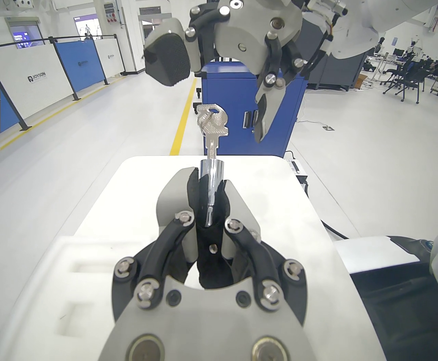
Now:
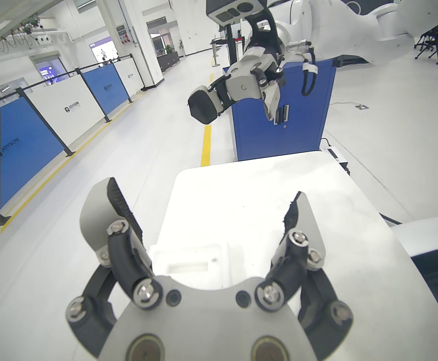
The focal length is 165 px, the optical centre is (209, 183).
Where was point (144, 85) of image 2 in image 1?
[125, 69]
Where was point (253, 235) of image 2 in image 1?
hidden
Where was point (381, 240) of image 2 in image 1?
[321, 252]
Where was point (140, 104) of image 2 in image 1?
[116, 88]
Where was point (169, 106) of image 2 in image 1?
[147, 95]
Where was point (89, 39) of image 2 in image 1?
[74, 11]
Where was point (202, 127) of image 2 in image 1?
[176, 122]
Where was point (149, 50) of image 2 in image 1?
[135, 34]
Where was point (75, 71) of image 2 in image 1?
[48, 39]
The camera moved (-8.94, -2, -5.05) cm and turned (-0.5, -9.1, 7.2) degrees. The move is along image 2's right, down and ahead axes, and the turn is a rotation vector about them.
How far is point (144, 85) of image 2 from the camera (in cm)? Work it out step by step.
Same point in image 1: (125, 69)
Lens distortion: too large to triangulate
Depth: about 546.5 cm
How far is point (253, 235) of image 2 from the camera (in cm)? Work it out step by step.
Same point in image 1: hidden, so can't triangulate
Depth: about 42.9 cm
